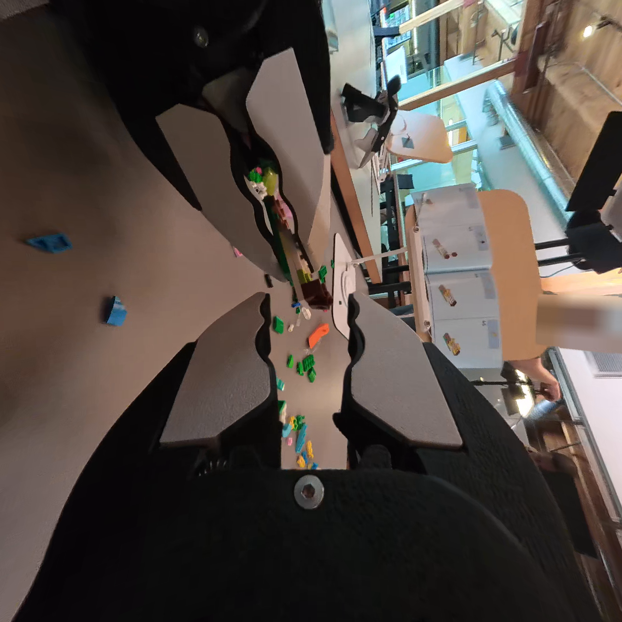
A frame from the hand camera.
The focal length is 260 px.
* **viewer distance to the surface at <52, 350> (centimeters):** 12.2
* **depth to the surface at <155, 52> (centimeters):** 10.3
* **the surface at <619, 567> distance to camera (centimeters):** 241.9
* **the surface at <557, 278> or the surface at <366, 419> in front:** surface at <366, 419>
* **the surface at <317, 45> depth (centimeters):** 10.4
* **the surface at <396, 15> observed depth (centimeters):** 465.5
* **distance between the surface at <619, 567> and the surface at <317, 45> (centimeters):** 444.1
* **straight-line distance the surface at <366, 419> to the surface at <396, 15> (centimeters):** 717.2
